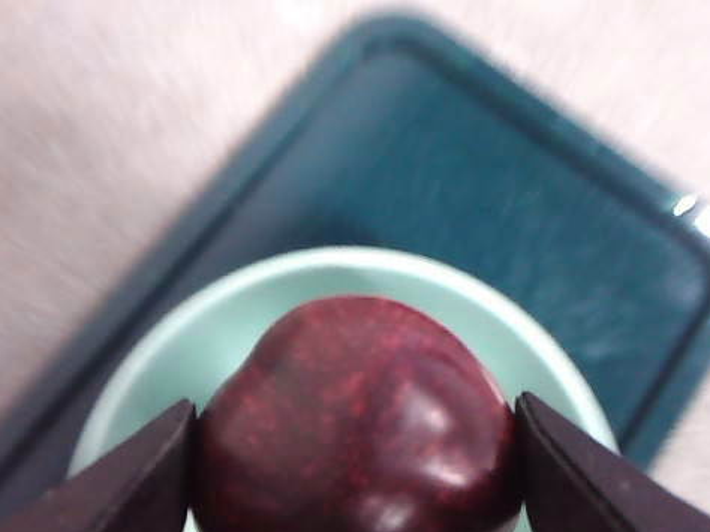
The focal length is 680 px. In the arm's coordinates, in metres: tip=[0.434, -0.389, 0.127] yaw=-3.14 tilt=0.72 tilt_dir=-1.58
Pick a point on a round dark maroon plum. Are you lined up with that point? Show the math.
Round dark maroon plum: at (358, 484)
Spot straight below the gripper: (364, 416)
Gap right in the image: about -0.001 m
Gap up in the image: about -0.012 m
Image right, in the arm's axes = (cos(yaw), sin(yaw)) = (cos(-3.14), sin(-3.14)) = (-1.000, -0.002)
Image up, in the arm's axes = (-sin(yaw), cos(yaw)) = (0.002, -1.000)
Move = gap right * image right + gap up * image up = -0.001 * (-1.000, -0.002) + (-0.012) * (0.002, -1.000) = (0.001, 0.012) m
Goal = tip + move = (0.434, -0.389) + (0.001, 0.012) = (0.435, -0.377) m
Length of the move = sqrt(0.001^2 + 0.012^2) = 0.012 m
Lined up (within 0.02 m)? 0.012 < 0.02, so yes
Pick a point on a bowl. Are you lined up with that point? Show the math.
Bowl: at (202, 340)
Spot straight below the gripper: (364, 416)
Gap right in the image: about -0.039 m
Gap up in the image: about 0.023 m
Image right, in the arm's axes = (cos(yaw), sin(yaw)) = (cos(-3.14), sin(-3.14)) = (-1.000, -0.002)
Image up, in the arm's axes = (-sin(yaw), cos(yaw)) = (0.002, -1.000)
Move = gap right * image right + gap up * image up = -0.039 * (-1.000, -0.002) + 0.023 * (0.002, -1.000) = (0.039, -0.023) m
Goal = tip + move = (0.434, -0.389) + (0.039, -0.023) = (0.473, -0.412) m
Length of the move = sqrt(0.039^2 + (-0.023)^2) = 0.045 m
Lined up (within 0.02 m)? 0.045 >= 0.02, so no
